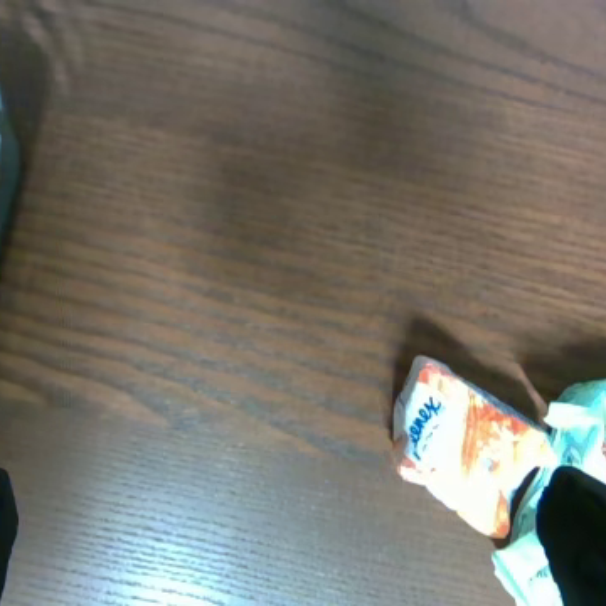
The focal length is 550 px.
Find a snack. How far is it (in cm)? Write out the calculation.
Position in the image: (470, 446)
Edge pixels: (431, 492), (492, 397)
Span in the image = √((492 - 431)² + (492 - 397)²) = 113 px
Actual span ≈ 4.7 cm
Depth = focal length · actual span / span in the image = 550 · 4.7 / 113 = 22.9 cm
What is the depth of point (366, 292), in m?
0.27
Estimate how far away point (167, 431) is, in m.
0.26
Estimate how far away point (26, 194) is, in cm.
26.7
